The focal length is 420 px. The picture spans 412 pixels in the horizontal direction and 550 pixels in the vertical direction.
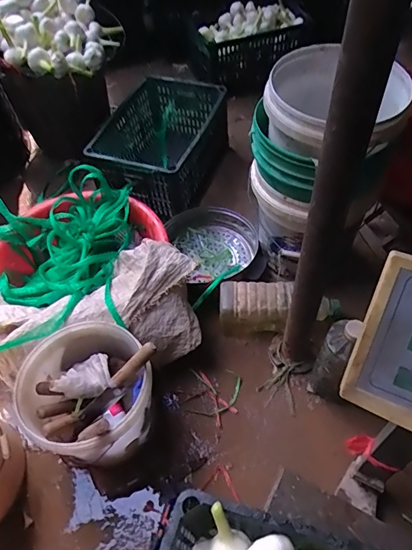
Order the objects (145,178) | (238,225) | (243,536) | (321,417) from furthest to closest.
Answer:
1. (238,225)
2. (145,178)
3. (321,417)
4. (243,536)

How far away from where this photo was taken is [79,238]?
1.03m

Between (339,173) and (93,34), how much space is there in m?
1.05

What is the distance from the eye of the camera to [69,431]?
811 mm

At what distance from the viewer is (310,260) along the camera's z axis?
0.74 meters

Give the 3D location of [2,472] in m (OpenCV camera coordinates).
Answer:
(-0.376, 0.365, 0.776)

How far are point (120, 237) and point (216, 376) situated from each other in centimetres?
44.0

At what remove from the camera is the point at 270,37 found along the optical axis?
5.086 ft

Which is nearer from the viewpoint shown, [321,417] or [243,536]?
[243,536]

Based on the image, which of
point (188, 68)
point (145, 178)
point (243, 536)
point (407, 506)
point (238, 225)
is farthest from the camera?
point (188, 68)

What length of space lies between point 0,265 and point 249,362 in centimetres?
65.9

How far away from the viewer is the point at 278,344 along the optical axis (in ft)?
3.40

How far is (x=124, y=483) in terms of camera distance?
0.87 m

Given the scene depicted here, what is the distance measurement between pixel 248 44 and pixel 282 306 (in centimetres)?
105.8

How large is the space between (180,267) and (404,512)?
0.66m

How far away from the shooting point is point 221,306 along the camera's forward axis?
1002mm

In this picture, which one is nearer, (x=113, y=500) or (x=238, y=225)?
(x=113, y=500)

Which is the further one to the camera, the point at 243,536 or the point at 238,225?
the point at 238,225

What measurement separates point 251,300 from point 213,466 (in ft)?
1.23

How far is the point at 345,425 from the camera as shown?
929mm

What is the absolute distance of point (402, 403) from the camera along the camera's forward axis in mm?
368

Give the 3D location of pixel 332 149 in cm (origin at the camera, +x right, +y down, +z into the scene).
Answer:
(16.5, -16.3, 54.8)

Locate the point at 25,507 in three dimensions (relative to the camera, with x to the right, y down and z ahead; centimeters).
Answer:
(-36.9, 47.7, 86.1)
